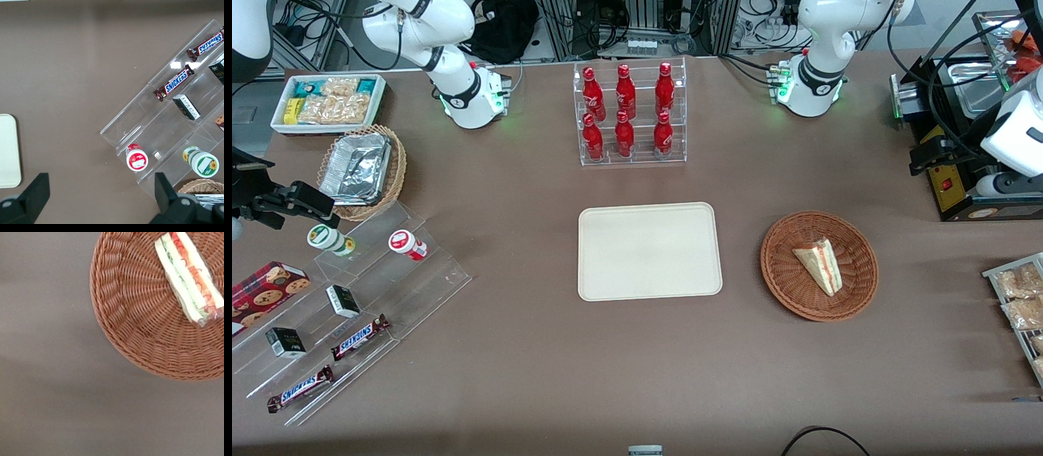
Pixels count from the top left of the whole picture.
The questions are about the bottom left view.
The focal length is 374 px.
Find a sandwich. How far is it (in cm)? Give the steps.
Position in the image: (190, 276)
Endpoints: (171, 285), (207, 267)
Apparent span = √((207 - 171)² + (285 - 267)²) = 40 px
Real span ≈ 5.3 cm
Distance = focal length · real span / apparent span = 374 · 5.3 / 40 = 49.6 cm
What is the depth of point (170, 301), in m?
0.59
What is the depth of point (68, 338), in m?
0.62
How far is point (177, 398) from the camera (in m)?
0.65
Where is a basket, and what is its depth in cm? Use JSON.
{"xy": [127, 321], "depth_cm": 59.1}
